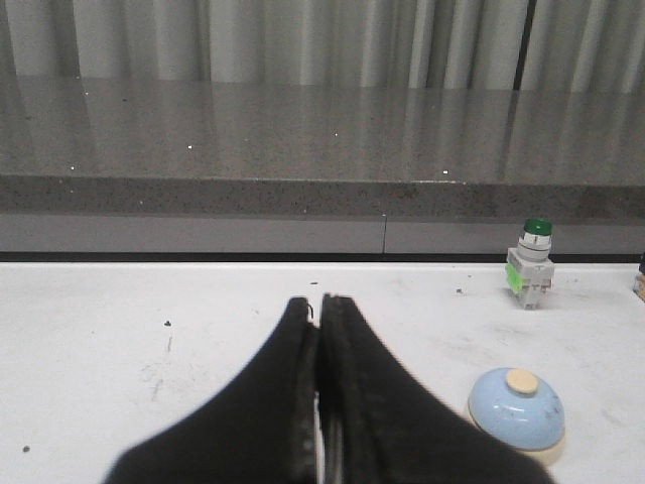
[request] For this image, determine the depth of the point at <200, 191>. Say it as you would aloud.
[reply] Five hundred millimetres
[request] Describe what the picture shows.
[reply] A dark gripper reaches over a white tabletop with a light blue dome-shaped object on the right, a small green-capped item behind it, and a dark speckled slab and grey curtain-like folds in the background.
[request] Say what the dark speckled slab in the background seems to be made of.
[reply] It looks like polished stone, such as granite.
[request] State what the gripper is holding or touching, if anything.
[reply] The gripper doesn't appear to be holding anything.
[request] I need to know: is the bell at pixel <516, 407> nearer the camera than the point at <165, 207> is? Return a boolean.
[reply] True
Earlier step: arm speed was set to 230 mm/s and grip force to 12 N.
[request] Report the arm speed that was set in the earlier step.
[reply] 230 mm/s
